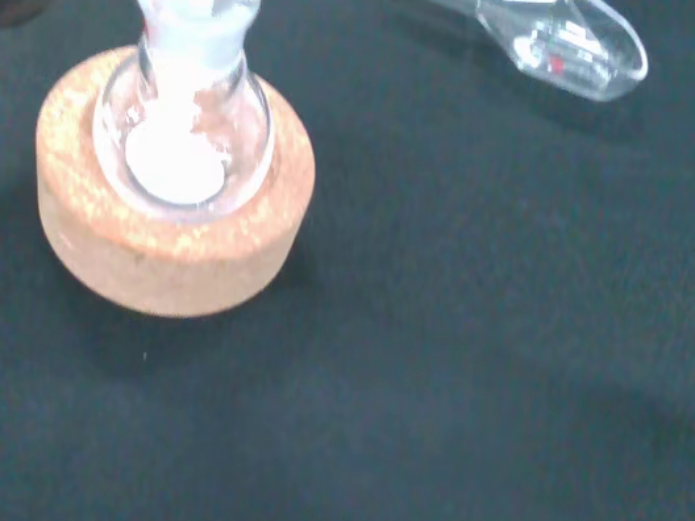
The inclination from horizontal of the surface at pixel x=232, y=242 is 6°.
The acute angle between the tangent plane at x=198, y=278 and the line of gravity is 4°.
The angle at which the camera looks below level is 51°.
